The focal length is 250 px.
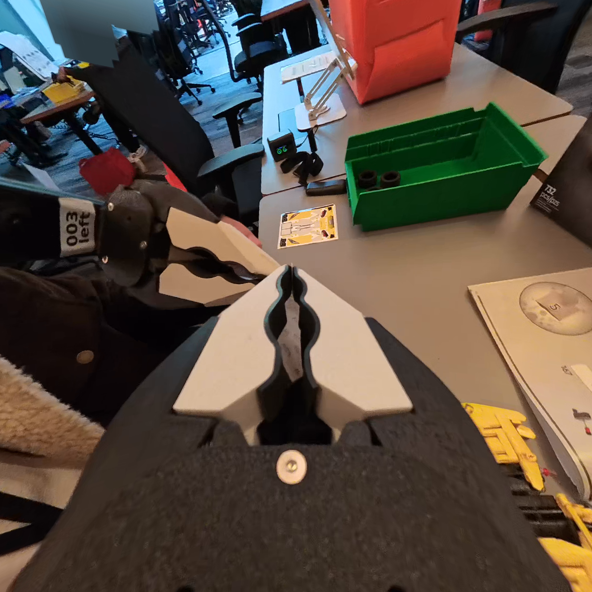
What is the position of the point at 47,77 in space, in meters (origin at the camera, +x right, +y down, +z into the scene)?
(-2.503, -2.199, 2.497)

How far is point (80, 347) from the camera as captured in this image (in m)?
0.302

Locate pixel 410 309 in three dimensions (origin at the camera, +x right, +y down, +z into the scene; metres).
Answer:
(0.187, 0.022, 0.405)

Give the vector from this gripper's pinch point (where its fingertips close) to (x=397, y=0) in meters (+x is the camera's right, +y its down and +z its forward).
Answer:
(0.253, -0.721, 0.466)

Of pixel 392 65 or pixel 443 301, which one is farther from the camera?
pixel 392 65

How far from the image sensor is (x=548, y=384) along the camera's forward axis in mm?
300

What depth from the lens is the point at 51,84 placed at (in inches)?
95.56

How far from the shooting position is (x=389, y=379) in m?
0.072

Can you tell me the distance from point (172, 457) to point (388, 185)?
61.5cm

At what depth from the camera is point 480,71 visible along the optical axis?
0.760 metres

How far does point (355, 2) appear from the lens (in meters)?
0.647

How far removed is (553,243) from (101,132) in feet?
17.488

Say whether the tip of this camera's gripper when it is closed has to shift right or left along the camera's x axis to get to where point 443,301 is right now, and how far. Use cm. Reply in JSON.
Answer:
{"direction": "right", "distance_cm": 23.7}

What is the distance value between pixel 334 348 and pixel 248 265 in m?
0.096

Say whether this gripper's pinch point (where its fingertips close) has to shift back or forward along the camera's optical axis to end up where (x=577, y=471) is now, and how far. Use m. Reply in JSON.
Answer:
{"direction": "forward", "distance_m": 0.095}

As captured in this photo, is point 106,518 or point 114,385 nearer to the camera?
point 106,518

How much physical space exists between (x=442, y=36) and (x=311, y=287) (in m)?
0.999

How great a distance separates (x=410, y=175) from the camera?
22.88 inches

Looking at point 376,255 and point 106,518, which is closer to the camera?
point 106,518

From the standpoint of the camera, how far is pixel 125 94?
787mm

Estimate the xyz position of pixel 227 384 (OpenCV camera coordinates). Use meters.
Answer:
(-0.020, 0.025, 0.071)

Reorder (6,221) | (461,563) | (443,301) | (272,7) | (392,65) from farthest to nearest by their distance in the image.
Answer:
(272,7) → (392,65) → (443,301) → (6,221) → (461,563)

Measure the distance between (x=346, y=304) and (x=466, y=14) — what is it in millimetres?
4015

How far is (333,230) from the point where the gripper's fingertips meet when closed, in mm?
424

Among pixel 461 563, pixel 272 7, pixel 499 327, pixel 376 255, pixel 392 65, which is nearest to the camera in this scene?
pixel 461 563

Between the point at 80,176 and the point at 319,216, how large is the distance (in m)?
4.111

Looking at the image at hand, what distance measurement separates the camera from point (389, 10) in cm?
63.2
